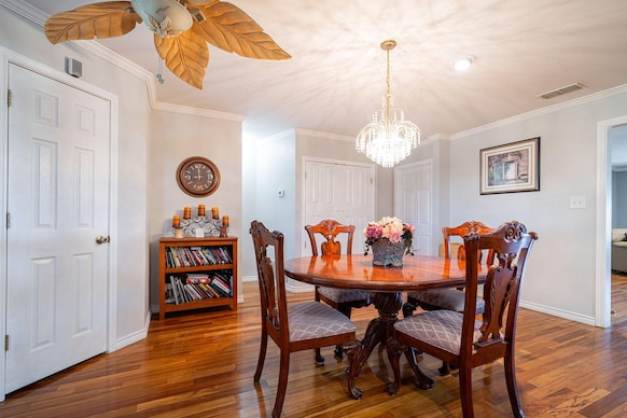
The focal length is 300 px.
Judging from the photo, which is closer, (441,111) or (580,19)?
(580,19)

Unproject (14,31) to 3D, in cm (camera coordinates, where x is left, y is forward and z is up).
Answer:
(174, 181, 103)

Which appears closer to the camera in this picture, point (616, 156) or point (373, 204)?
point (373, 204)

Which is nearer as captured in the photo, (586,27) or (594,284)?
(586,27)

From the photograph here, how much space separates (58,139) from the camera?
2.04 metres

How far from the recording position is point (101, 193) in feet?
7.60

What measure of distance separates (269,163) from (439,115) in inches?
99.8

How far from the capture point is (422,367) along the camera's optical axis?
2.13 metres

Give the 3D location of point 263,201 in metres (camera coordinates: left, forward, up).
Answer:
(0.82, 4.99, 0.11)

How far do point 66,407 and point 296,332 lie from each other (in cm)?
134

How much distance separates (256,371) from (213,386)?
273 millimetres

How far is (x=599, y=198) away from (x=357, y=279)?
116 inches

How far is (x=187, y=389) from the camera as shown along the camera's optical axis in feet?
6.04

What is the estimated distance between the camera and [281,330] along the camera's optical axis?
1593mm

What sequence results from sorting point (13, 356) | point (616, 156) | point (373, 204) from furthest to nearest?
point (616, 156), point (373, 204), point (13, 356)

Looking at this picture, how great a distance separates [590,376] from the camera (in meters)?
1.97

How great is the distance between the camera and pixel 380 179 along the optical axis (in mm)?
5049

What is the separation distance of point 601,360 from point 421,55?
2660 mm

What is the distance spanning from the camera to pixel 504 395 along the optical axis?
1.75 meters

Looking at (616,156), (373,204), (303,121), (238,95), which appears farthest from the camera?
(616,156)

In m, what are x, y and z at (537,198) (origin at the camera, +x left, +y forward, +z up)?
(-2.59, 3.45, 0.12)

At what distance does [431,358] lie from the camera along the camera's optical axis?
2275 mm

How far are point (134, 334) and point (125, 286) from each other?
427 mm
